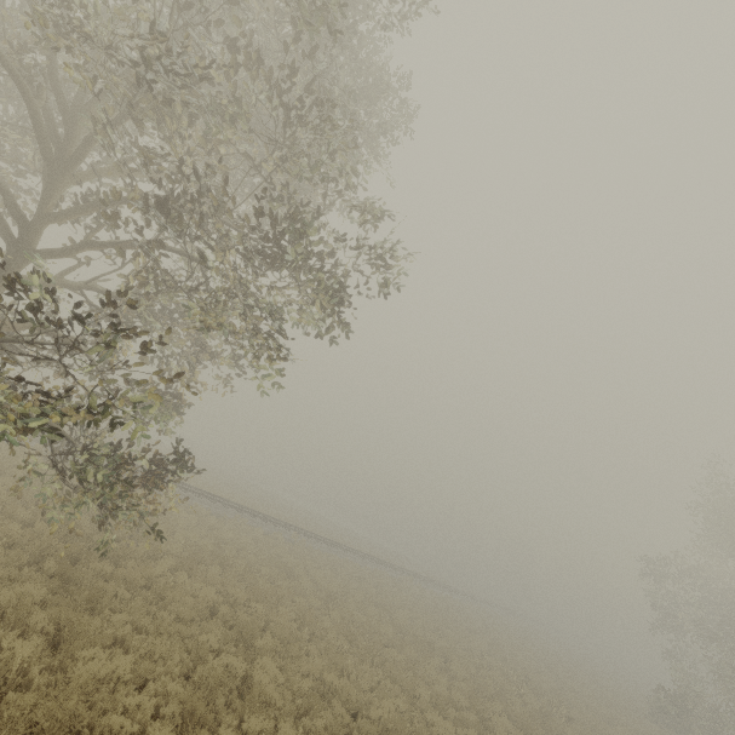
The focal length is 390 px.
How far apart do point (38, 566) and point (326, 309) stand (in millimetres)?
9654

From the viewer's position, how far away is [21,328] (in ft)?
29.4

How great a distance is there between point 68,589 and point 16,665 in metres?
3.40

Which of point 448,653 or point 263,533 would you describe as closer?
point 448,653

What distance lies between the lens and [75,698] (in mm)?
5920

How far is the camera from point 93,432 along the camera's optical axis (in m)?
11.4

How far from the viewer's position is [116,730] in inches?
239

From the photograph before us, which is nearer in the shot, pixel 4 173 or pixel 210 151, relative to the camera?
pixel 210 151

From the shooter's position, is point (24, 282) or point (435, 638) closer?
point (24, 282)

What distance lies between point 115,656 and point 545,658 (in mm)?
33520

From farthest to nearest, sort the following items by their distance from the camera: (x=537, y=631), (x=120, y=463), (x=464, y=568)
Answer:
(x=464, y=568) → (x=537, y=631) → (x=120, y=463)

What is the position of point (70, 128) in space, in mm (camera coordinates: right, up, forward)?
(-6832, 5488, 8733)

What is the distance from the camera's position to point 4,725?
5.15m

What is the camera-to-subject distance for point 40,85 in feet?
26.2

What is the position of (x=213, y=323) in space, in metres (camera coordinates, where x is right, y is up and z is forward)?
(-2.90, 0.82, 7.21)

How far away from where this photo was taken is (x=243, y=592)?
12.9 meters

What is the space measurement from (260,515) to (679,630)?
3223 cm

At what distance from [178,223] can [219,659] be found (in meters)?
9.93

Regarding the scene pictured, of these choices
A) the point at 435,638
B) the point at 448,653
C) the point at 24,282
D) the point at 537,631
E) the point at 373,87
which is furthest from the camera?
the point at 537,631

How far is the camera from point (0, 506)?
1099cm

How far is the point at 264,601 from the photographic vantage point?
14.1 m
